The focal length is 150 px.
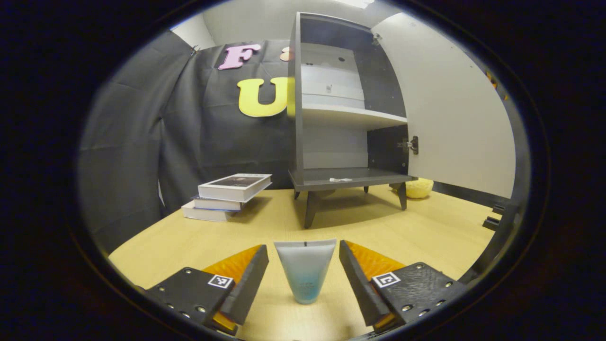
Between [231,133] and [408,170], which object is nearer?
[408,170]

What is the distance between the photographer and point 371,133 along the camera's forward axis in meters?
0.620

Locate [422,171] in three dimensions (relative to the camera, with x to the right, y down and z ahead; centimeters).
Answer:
(36.1, -0.6, 35.0)

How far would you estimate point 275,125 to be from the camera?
799mm

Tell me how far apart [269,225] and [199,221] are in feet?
0.805

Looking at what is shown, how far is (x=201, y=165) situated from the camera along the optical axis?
750mm

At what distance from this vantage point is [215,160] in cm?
76.4

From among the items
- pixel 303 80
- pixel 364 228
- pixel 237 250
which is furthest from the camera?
pixel 303 80

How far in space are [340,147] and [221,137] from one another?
648mm

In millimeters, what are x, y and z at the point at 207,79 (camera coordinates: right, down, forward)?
(-651, -730, 685)

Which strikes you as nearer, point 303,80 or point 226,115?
point 303,80

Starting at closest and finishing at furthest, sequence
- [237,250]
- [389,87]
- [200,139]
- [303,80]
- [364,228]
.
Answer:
1. [237,250]
2. [364,228]
3. [389,87]
4. [303,80]
5. [200,139]

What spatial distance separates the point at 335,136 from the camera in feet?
2.092

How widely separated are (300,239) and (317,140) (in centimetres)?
45.3

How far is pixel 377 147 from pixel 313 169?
30.4cm

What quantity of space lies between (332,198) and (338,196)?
3.8cm

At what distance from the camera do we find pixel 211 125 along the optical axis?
2.411 ft

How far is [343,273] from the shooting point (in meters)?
0.217

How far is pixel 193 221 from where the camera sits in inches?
15.25

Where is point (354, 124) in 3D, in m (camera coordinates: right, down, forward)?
(0.200, -0.209, 0.526)

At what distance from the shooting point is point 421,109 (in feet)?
1.017

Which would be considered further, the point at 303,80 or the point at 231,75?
the point at 231,75

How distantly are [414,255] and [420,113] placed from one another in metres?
0.441
